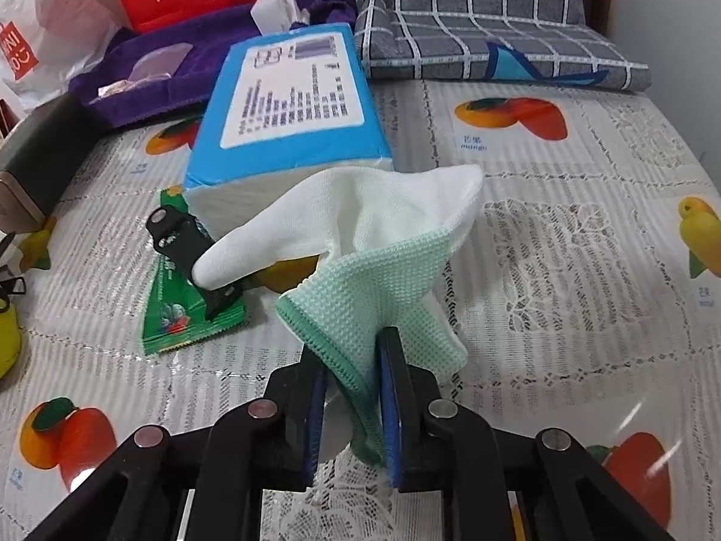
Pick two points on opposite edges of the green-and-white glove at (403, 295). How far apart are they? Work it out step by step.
Real size ≈ 8.9 cm
Edges: (298, 183), (466, 362)
Size in pixels = √((466 − 298)² + (362 − 183)²) = 245 px
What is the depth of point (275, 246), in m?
0.129
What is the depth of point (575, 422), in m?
0.114
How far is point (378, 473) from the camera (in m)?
0.117
